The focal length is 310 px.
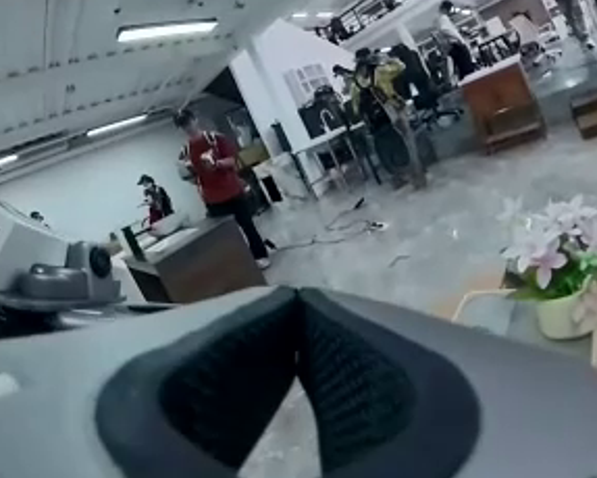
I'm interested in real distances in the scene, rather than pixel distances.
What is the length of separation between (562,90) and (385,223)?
2126 millimetres

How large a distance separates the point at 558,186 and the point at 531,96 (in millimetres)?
1080

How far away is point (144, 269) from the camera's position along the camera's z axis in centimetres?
152.2

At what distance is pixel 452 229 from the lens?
198.0 centimetres

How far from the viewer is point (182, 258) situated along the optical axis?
1.452m

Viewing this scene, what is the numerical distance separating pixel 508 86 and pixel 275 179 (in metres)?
3.271

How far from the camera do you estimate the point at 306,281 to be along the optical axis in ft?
7.770

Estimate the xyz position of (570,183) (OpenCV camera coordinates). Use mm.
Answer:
(1693, -216, 1582)

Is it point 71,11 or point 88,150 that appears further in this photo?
point 88,150

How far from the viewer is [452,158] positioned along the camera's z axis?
10.364 ft

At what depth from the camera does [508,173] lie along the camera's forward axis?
85.67 inches

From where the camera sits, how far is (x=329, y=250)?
104.45 inches

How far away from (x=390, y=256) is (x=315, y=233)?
3.854 ft

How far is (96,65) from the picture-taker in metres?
3.016

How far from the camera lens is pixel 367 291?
1.884 meters

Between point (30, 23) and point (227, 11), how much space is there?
7.830 feet

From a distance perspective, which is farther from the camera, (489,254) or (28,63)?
(28,63)

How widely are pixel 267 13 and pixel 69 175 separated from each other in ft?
13.138

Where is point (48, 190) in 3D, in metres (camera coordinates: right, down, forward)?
(-3.937, -0.504, 4.198)

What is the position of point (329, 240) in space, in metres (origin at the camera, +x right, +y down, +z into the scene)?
(0.278, 0.014, 2.854)

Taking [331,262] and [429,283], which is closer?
[429,283]

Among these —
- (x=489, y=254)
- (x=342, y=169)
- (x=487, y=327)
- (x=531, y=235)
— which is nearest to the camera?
(x=531, y=235)

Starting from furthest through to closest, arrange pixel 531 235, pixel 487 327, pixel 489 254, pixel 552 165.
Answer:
pixel 552 165, pixel 489 254, pixel 487 327, pixel 531 235
